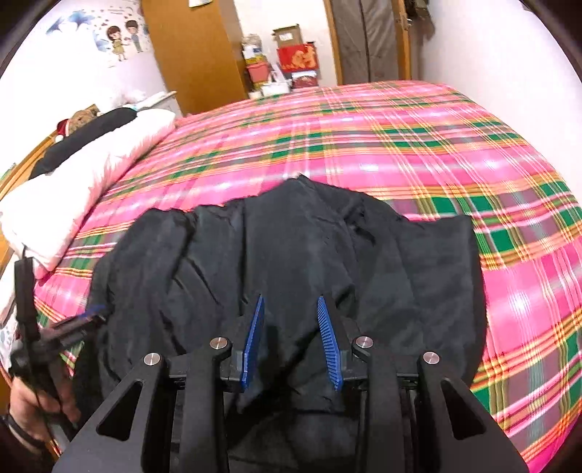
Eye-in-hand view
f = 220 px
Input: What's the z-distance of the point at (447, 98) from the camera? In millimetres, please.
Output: 512 millimetres
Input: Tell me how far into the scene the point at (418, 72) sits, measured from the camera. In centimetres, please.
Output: 169.0 centimetres
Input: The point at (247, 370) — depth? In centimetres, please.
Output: 6.6 centimetres
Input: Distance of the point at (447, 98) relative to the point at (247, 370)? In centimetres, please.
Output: 91.3 centimetres
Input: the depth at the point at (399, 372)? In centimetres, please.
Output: 6.1 centimetres
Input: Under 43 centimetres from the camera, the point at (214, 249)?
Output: yes
